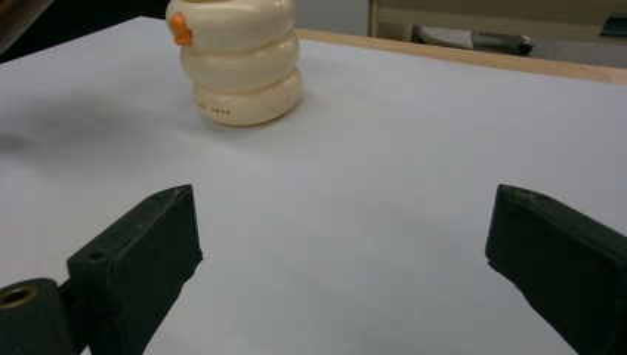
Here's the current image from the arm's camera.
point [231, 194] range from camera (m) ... 0.220
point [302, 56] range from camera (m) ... 0.396
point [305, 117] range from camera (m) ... 0.289
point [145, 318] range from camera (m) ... 0.066
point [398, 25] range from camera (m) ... 1.579
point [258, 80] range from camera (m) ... 0.254
